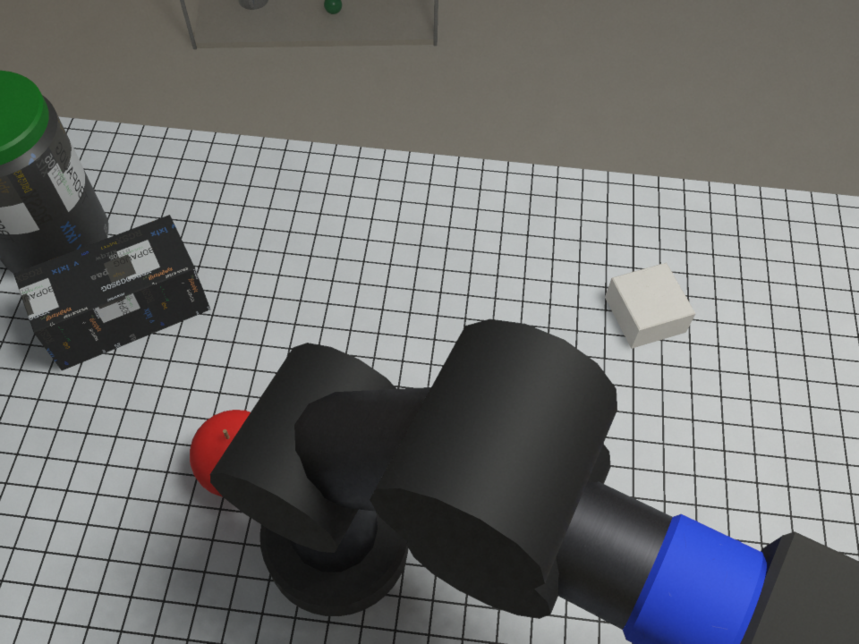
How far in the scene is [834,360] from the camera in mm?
681

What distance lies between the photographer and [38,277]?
0.640 meters

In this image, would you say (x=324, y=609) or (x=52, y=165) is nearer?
(x=324, y=609)

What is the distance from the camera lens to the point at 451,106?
6.425 feet

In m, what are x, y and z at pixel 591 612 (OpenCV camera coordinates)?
(0.074, 0.132, 0.403)

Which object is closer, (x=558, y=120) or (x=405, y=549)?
(x=405, y=549)

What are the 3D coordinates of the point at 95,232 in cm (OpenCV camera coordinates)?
(-26.5, -7.1, 70.1)

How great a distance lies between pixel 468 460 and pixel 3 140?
17.27 inches

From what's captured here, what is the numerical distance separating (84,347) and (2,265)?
125 millimetres

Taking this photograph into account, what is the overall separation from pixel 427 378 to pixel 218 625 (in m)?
0.225

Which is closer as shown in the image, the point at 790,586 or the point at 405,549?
the point at 790,586

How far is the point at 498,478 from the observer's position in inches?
12.28

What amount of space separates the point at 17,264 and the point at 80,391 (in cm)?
11.6

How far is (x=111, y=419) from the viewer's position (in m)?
0.647

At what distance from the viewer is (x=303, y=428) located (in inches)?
16.40

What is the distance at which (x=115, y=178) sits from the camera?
76.4 centimetres

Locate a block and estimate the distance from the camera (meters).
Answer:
(649, 305), 0.669 meters

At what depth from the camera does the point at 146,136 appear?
789 mm
